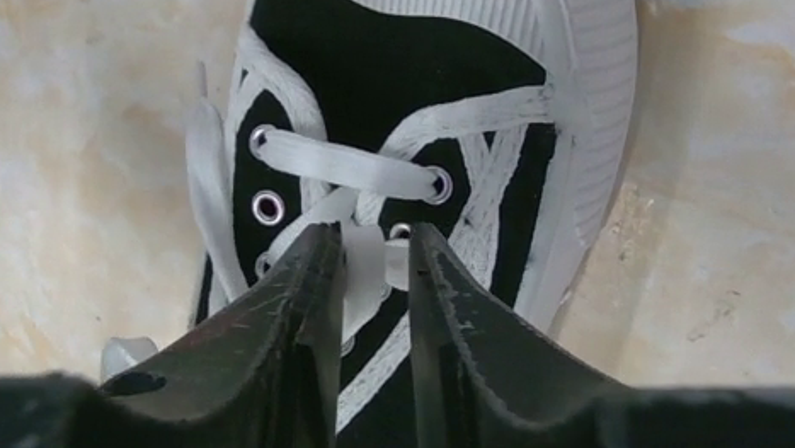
Are the gripper fingertips closer than 0.8 in to the sneaker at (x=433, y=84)? Answer yes or no.
=> no
